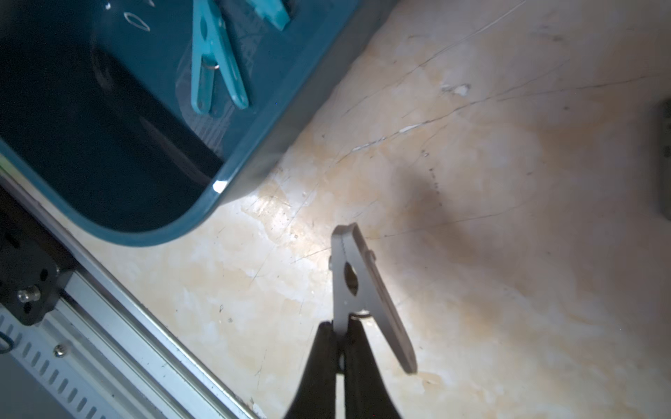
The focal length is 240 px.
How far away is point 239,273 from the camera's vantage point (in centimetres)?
16.0

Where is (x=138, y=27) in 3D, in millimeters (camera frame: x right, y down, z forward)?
(-121, -102, 142)

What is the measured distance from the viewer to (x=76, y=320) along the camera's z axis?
0.19 m

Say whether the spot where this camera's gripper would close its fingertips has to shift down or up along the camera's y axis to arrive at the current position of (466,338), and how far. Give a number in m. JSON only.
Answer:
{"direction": "down", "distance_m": 0.023}

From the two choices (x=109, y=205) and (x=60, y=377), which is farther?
(x=60, y=377)

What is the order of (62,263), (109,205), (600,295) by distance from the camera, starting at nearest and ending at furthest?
(109,205)
(600,295)
(62,263)

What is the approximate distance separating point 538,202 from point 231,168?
15.1cm

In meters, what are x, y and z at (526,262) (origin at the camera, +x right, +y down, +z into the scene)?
(0.105, 0.029, 0.130)

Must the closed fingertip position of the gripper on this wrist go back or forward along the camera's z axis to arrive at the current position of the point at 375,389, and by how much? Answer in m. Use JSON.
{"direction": "back", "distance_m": 0.032}

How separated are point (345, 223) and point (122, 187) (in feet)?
0.38

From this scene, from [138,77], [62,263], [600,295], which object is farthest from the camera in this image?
[62,263]

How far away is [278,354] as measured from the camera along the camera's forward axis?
16.4cm

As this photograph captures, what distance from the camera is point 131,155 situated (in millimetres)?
133

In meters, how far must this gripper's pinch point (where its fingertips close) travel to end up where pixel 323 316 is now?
0.06

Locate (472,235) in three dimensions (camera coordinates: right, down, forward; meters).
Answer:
(0.077, 0.015, 0.133)

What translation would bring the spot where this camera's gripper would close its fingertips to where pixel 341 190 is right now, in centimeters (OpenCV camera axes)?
(-0.2, -6.0, 4.7)

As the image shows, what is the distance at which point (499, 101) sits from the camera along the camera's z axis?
122 mm

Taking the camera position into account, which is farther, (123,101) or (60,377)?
(60,377)

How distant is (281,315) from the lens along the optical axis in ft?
0.52

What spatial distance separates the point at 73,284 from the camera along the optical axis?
0.18 metres

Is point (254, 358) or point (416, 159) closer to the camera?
point (416, 159)

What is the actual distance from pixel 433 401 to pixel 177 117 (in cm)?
23.4

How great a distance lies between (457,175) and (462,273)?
5.3 cm

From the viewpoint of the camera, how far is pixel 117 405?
190 millimetres

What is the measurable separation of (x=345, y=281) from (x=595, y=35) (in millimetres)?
160

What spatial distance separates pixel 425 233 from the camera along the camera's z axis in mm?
137

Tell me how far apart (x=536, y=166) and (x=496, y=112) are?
34mm
